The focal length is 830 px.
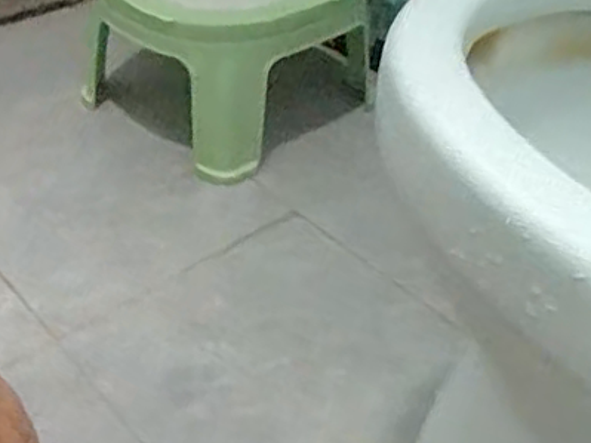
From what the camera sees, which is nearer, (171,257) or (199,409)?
(199,409)

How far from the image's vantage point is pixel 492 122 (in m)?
0.357

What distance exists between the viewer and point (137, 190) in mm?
942

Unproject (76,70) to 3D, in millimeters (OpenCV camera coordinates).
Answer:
(-309, -212, 1135)

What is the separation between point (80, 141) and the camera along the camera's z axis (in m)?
1.008

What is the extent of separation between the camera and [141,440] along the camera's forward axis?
690 mm

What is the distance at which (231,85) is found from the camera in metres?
0.909

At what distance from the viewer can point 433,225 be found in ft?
1.186

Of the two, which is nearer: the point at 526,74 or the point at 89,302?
the point at 526,74

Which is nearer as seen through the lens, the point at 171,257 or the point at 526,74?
the point at 526,74

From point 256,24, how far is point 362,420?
424 millimetres

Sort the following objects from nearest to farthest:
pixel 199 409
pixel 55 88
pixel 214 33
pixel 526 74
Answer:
pixel 526 74 < pixel 199 409 < pixel 214 33 < pixel 55 88

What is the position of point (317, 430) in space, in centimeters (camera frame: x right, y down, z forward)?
(1.6, 17.1, 71.2)

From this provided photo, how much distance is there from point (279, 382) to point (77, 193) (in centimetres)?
34.2

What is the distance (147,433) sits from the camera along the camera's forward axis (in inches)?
27.40

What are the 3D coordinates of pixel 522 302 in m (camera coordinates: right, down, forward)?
(0.084, 0.030, 0.327)

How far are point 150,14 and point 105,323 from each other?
0.347 metres

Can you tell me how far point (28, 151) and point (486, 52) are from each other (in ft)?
2.060

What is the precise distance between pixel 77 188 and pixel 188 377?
30.0cm

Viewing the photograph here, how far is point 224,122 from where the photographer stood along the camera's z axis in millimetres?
934

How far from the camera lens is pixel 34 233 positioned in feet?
2.848

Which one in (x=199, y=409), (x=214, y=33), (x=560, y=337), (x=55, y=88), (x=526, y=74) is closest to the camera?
(x=560, y=337)

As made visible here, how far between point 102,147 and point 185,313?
300mm
